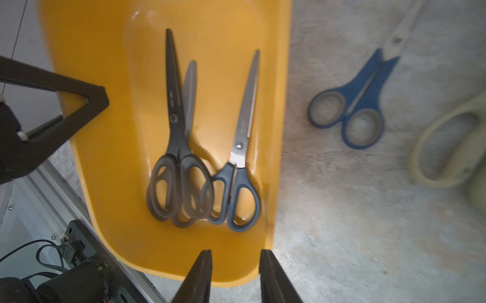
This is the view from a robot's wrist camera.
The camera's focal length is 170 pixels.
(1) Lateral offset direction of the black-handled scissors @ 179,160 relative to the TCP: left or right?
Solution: left
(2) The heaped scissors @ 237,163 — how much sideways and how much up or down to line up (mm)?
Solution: 2 to the left and 6 up
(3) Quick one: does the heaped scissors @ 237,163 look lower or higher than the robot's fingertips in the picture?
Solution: higher
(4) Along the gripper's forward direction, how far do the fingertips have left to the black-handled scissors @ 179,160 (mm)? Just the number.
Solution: 100
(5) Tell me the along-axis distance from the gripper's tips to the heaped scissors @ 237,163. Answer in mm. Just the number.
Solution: 90
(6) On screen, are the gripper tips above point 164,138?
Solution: no
